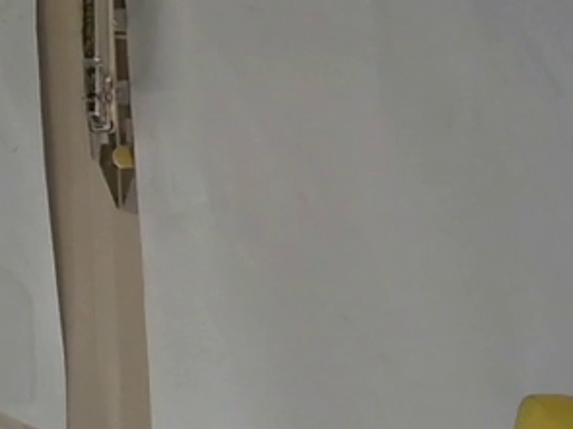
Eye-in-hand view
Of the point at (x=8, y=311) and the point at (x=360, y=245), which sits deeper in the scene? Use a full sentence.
Between the point at (x=8, y=311) and the point at (x=360, y=245), the more distant from the lens is the point at (x=8, y=311).
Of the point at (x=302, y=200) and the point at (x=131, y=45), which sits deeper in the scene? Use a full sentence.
Between the point at (x=302, y=200) and the point at (x=131, y=45), the more distant from the lens is the point at (x=131, y=45).
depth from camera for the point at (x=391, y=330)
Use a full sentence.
The estimated depth of the point at (x=391, y=330) from the camera is 20.7 centimetres.
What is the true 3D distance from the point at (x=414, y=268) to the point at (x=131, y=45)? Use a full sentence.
The real-world distance between the point at (x=414, y=268) and the point at (x=131, y=45) is approximately 12.7 centimetres.
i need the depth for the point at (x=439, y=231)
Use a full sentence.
The point at (x=439, y=231) lies at roughly 19.5 centimetres from the camera.
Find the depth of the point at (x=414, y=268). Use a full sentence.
The distance from the camera to the point at (x=414, y=268) is 20.1 centimetres.
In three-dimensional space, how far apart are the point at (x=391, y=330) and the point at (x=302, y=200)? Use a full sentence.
The distance of the point at (x=391, y=330) from the point at (x=302, y=200) is about 4.3 centimetres.
